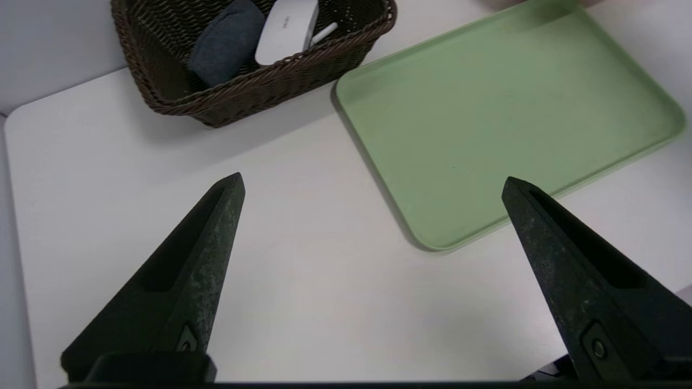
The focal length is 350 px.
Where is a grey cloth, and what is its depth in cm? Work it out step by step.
Position in the image: (224, 47)
Endpoints: (209, 24), (246, 59)
Span in pixels = √((246 - 209)² + (59 - 24)²) = 51 px
Physical span ≈ 6.2 cm
Depth = focal length · physical span / span in pixels = 350 · 6.2 / 51 = 42.5 cm
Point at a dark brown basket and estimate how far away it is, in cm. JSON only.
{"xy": [159, 25], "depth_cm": 44.5}
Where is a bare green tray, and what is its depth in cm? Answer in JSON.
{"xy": [520, 99], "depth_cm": 45.6}
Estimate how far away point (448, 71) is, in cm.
47.7
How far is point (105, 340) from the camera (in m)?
0.06
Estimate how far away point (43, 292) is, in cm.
39.4
